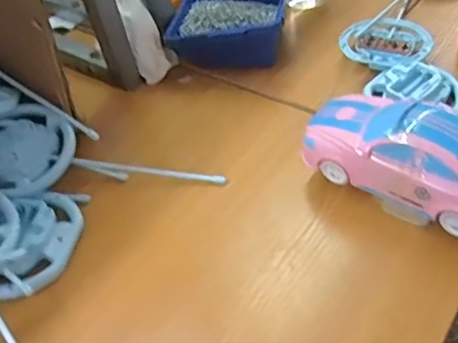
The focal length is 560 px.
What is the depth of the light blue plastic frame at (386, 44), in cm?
63.2
